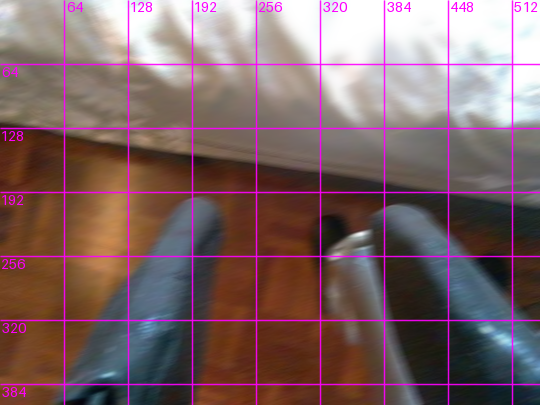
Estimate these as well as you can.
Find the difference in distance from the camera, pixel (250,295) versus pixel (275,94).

41.8 cm

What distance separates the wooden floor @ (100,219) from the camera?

69.8 cm

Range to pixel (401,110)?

26.0 cm

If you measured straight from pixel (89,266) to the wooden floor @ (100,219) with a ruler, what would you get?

9.9 cm

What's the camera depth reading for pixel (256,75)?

26.4 cm

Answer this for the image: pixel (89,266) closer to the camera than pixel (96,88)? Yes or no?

No

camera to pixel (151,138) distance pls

42.2 cm

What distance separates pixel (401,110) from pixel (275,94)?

9.9 cm

